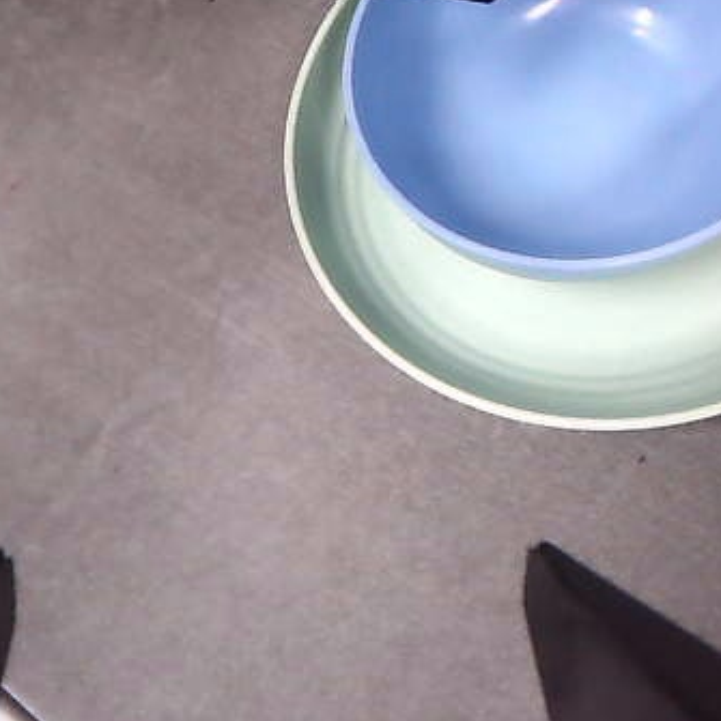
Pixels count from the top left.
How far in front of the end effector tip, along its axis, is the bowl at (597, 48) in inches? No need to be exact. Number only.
10
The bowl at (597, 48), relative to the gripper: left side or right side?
right
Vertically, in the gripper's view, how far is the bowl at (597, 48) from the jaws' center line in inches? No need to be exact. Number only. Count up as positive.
+2
